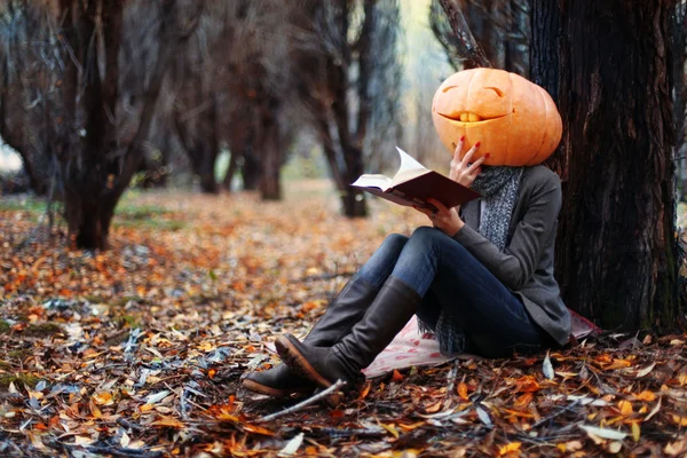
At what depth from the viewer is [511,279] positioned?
3094 mm

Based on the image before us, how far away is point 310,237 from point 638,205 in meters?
7.67

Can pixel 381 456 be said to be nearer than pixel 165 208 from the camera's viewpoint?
Yes

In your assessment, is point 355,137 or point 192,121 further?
point 192,121

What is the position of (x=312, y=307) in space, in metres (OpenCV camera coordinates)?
(-0.25, 0.62, 5.55)

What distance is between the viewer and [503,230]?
3.21 m

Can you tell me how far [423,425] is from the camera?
9.32 feet

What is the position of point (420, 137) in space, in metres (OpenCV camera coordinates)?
(1.61, -1.90, 14.73)

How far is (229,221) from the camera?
12.0m

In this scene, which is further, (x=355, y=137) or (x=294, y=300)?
(x=355, y=137)

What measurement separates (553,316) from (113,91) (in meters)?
5.57

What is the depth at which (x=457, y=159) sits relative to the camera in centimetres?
322

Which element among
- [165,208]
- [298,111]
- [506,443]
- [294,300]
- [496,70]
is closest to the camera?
[506,443]

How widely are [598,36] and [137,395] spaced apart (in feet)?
9.27

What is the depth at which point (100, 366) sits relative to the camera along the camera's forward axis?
3908mm

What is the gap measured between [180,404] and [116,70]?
4.90 metres

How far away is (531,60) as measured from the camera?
3699 millimetres

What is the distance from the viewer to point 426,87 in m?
16.1

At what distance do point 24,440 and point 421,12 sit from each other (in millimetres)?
9967

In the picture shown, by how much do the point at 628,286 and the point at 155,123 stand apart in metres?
13.6

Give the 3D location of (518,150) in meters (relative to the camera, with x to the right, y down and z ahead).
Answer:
(0.79, -0.35, 3.19)

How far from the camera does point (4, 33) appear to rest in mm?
7094

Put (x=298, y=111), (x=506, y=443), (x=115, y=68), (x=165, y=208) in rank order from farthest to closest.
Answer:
1. (x=298, y=111)
2. (x=165, y=208)
3. (x=115, y=68)
4. (x=506, y=443)
